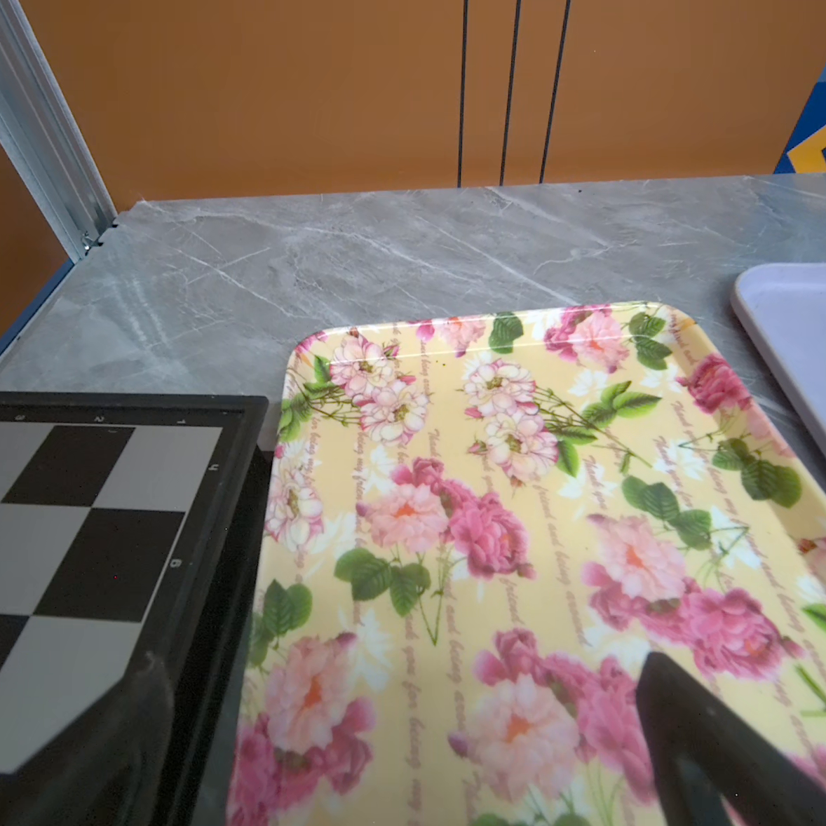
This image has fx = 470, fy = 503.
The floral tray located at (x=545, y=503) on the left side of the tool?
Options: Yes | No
No
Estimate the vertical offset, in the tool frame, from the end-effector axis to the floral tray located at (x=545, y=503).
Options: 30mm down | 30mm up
30mm down
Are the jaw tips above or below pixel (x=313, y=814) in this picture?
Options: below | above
above
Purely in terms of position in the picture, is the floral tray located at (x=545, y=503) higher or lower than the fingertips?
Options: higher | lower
higher
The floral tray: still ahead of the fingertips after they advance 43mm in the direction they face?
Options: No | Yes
Yes
